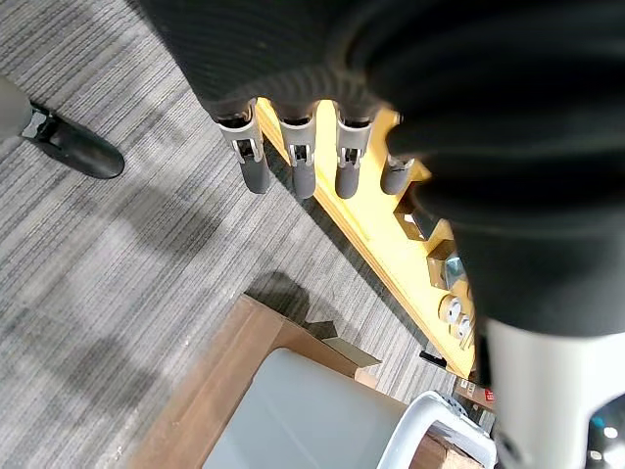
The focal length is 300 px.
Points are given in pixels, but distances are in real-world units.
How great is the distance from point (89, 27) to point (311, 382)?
0.648 metres

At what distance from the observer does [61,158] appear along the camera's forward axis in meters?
0.460

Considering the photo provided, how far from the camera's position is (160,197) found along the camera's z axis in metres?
0.558

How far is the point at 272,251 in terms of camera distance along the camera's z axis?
0.713m

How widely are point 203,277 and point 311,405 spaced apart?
340 mm

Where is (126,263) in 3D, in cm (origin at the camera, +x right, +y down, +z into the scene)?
(-32.6, 5.2, 53.4)

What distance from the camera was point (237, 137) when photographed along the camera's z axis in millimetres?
129

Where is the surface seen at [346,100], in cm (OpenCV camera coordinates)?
(0.9, -3.6, 8.1)

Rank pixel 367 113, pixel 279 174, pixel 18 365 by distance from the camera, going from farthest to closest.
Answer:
pixel 279 174 > pixel 18 365 > pixel 367 113

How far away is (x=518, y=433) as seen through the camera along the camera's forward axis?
58 millimetres

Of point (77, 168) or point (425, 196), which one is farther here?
point (77, 168)

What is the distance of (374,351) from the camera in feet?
3.486

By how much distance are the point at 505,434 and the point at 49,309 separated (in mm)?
620

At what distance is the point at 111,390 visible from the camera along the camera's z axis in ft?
1.735

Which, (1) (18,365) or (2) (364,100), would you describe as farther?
(1) (18,365)

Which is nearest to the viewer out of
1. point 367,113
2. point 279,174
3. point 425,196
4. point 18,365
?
point 425,196

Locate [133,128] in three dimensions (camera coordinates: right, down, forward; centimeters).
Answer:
(-30.7, -18.2, 52.9)

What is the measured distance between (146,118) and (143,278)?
0.932ft

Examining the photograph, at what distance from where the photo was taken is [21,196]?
45.5 cm

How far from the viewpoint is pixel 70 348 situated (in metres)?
0.492

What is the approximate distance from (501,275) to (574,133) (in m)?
0.025

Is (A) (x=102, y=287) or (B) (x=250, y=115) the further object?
(A) (x=102, y=287)

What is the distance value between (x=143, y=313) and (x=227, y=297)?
0.523 feet
